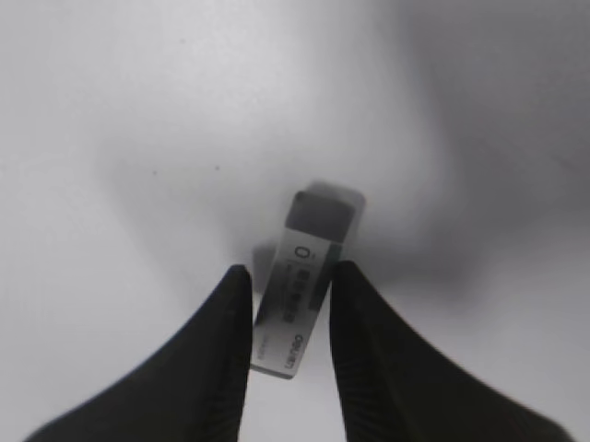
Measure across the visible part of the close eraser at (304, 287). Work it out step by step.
Physical size ≈ 1.5 cm
Opposite edges: (270, 275), (324, 294)
Apparent size = √((324 − 270)² + (294 − 275)²) = 57 px
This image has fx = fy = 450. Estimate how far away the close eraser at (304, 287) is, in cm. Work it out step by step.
Depth = focal length × physical size / apparent size = 450 × 1.5 / 57 = 11.8 cm
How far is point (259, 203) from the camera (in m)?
0.121
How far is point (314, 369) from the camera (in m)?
0.142
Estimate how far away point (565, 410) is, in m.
0.140
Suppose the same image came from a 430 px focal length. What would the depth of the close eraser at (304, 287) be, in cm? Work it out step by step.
Depth = focal length × physical size / apparent size = 430 × 1.5 / 57 = 11.3 cm
